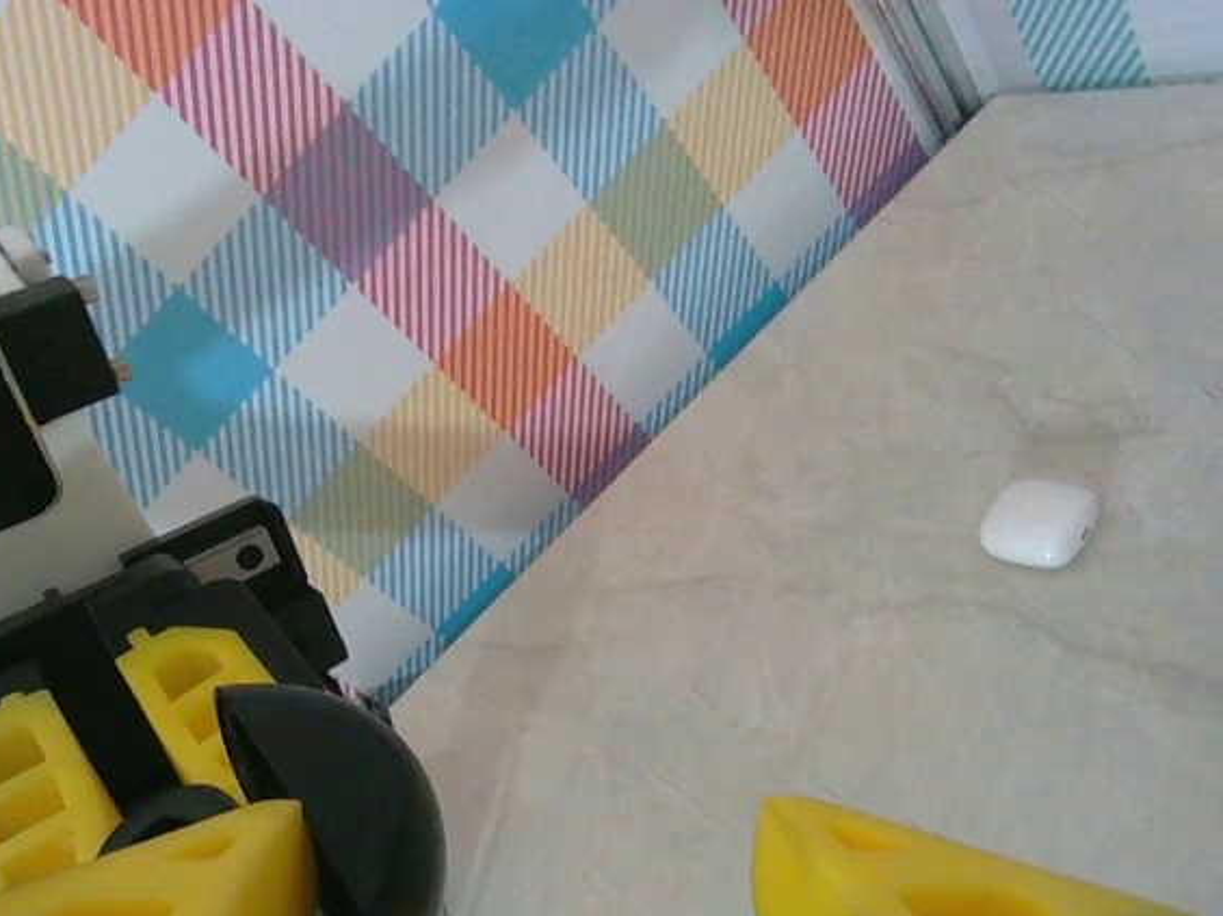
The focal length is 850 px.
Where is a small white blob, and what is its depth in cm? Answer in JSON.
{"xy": [1037, 525], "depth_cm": 39.9}
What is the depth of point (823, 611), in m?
0.48
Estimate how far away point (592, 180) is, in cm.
66.5
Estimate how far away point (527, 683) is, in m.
0.62
